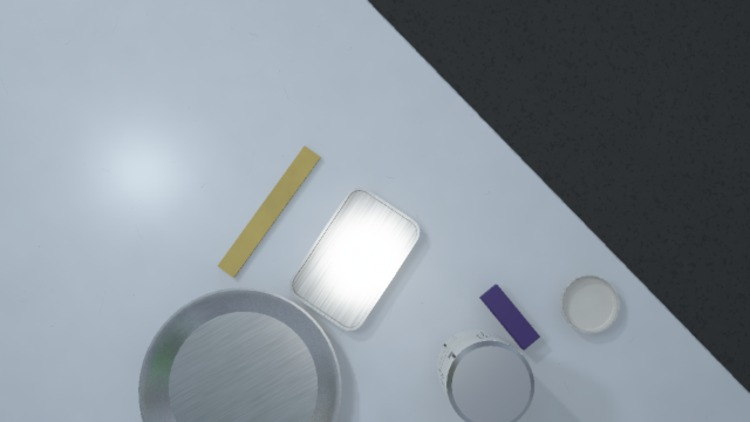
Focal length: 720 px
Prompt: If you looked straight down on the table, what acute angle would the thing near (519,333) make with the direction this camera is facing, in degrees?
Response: 38 degrees.

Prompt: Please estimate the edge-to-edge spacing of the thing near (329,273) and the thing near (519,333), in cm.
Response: 8.2 cm.

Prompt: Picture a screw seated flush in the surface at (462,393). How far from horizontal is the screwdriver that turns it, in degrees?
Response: 90 degrees.

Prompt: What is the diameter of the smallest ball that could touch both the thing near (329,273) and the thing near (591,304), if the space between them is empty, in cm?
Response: 15.1 cm.

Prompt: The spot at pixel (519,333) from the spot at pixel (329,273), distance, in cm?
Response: 19.4 cm.

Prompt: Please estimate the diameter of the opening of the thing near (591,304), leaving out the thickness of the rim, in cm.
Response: 5.5 cm.

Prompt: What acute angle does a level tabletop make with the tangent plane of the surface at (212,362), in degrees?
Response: 0 degrees.

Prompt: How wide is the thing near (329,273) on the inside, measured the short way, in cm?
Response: 7.7 cm.

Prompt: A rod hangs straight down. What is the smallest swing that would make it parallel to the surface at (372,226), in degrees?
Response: 90 degrees.

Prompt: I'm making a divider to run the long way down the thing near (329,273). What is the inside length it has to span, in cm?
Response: 12.2 cm.

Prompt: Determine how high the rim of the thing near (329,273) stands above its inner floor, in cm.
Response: 0.9 cm.

